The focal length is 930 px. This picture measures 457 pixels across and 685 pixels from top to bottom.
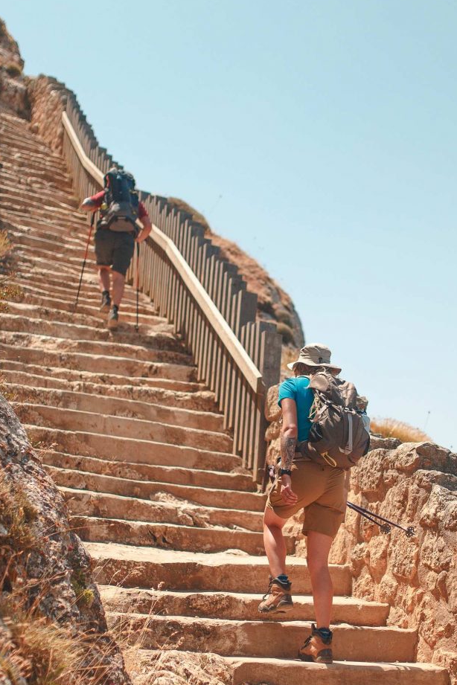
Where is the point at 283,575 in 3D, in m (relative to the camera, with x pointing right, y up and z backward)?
(0.31, -1.32, -5.29)

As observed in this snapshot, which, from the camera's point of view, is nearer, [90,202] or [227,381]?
[227,381]

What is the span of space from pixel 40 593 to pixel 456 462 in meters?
3.32

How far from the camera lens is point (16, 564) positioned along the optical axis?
11.5 ft

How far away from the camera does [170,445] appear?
295 inches

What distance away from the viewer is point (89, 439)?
7.14 meters

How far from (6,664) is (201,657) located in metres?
2.08

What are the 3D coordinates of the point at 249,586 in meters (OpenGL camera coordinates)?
(0.13, -1.53, -5.84)

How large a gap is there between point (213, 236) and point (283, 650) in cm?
1891

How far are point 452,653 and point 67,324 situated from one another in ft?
17.1

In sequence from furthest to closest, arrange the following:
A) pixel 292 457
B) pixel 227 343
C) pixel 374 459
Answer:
pixel 227 343 → pixel 374 459 → pixel 292 457

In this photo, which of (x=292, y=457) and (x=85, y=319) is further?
(x=85, y=319)

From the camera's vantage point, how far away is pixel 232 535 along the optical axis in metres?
6.52

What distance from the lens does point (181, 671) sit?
450cm

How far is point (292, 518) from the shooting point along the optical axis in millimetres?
6873

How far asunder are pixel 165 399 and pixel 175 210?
323 centimetres

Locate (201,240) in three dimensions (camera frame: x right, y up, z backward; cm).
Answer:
(-29, 108, -984)

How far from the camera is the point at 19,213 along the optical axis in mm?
13157

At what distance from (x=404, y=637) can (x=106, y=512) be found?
2.13 meters

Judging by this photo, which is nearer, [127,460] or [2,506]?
[2,506]

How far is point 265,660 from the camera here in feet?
16.4

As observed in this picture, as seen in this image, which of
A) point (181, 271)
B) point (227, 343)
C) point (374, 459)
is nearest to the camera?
point (374, 459)

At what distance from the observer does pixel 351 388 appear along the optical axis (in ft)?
17.7
